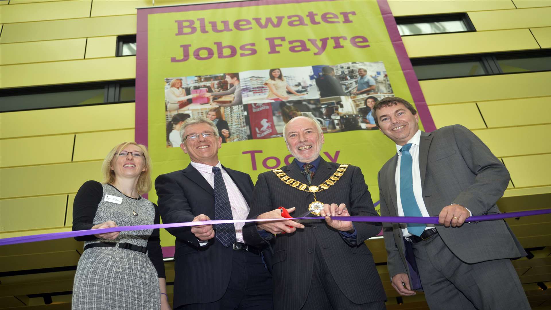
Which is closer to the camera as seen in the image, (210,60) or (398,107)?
(398,107)

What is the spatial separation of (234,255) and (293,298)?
386 millimetres

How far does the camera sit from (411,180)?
202 cm

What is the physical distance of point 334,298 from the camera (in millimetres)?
1630

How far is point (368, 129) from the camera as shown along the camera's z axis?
3.72 metres

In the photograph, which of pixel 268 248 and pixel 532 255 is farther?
pixel 532 255

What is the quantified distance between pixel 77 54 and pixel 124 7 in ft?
2.89

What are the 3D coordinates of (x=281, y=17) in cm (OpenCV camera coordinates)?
(8, -163, 461)

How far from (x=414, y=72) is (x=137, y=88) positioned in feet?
9.51

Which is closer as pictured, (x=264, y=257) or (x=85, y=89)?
(x=264, y=257)

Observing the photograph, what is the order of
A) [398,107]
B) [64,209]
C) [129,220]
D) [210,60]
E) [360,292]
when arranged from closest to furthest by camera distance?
[360,292]
[129,220]
[398,107]
[64,209]
[210,60]

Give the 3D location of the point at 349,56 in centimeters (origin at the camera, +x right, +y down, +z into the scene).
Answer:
(80, -106, 419)

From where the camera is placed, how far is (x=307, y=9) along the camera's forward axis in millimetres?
4688

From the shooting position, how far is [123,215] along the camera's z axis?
6.37ft

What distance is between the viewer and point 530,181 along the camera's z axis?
146 inches

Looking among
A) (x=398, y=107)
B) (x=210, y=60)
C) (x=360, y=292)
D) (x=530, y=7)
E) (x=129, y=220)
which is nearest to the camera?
(x=360, y=292)

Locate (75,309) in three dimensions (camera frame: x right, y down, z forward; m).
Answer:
(-0.83, 0.64, 1.60)

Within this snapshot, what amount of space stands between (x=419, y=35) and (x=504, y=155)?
1.80 metres

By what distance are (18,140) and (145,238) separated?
280 centimetres

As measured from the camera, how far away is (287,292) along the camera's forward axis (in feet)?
5.46

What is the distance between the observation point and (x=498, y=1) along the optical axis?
5055 mm

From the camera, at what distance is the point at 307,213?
1702 millimetres

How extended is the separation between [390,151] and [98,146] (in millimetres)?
2843
